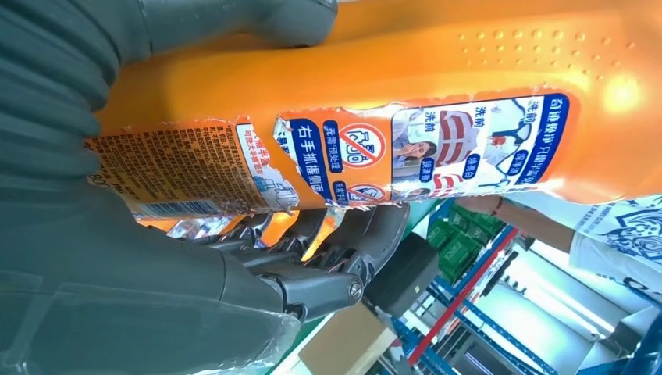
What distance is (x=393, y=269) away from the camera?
0.876m

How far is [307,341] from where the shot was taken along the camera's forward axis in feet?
2.772

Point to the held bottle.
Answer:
[407, 94]

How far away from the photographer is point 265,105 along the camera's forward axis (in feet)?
0.340

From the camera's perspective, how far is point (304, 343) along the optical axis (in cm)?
84.2
